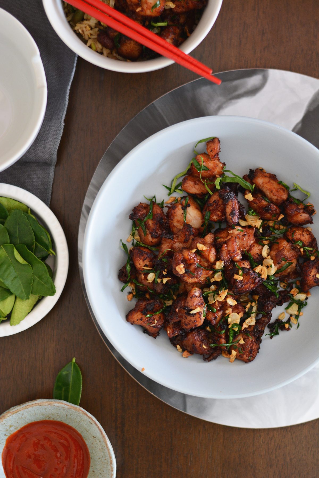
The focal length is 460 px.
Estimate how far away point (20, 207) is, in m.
0.439
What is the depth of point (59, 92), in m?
0.441
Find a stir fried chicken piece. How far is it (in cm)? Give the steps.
Pixel: (197, 344)
Edges: (174, 336), (221, 352)
Size in the image = √((221 - 174)² + (352 - 336)²) = 50 px
True size ≈ 4.4 cm
Depth = focal length · true size / size in the image = 460 · 4.4 / 50 = 40.5 cm
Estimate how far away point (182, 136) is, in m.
0.407
